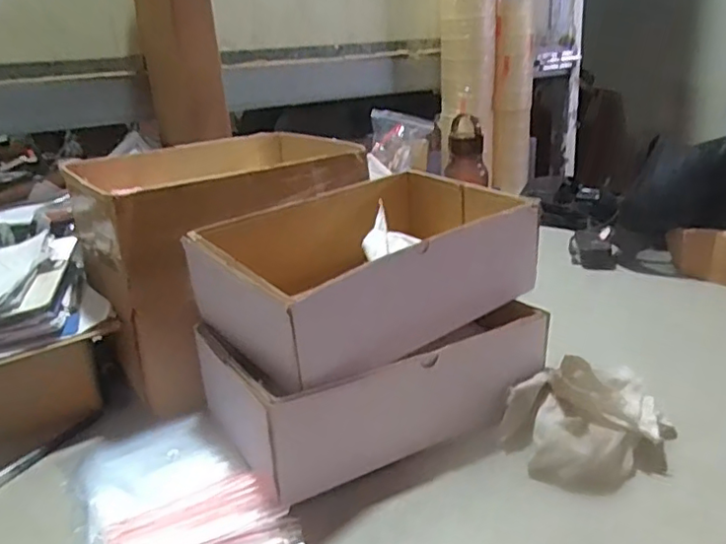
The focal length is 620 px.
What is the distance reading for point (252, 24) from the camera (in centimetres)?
109.7

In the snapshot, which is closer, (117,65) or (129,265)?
(129,265)

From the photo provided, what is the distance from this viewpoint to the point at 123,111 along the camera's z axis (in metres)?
1.268

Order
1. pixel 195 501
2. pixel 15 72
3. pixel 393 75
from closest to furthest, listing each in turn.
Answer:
pixel 195 501
pixel 15 72
pixel 393 75

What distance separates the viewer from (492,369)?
582 mm

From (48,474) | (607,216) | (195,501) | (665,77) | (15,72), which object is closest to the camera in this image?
(195,501)

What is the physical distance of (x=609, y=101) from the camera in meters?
2.462

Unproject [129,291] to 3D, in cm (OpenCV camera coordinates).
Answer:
(-22.9, 1.9, 60.4)

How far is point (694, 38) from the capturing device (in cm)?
213.2

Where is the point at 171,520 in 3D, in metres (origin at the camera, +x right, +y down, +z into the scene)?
(-0.144, 0.187, 0.464)

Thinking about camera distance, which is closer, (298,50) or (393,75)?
(298,50)

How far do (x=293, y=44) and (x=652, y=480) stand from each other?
3.101 feet

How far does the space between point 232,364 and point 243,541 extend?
0.151 m

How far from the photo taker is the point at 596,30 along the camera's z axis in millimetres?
2415

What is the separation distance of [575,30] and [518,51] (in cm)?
27.4

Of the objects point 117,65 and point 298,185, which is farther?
point 117,65

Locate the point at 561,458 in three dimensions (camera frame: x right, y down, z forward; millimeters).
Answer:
(167, 157, 518)

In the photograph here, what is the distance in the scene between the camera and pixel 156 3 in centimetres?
90.9

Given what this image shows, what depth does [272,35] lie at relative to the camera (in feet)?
3.694

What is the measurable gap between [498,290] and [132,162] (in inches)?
19.11

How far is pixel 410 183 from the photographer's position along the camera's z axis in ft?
2.461

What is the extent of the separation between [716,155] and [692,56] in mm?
1503

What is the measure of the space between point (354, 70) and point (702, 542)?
100.3 cm
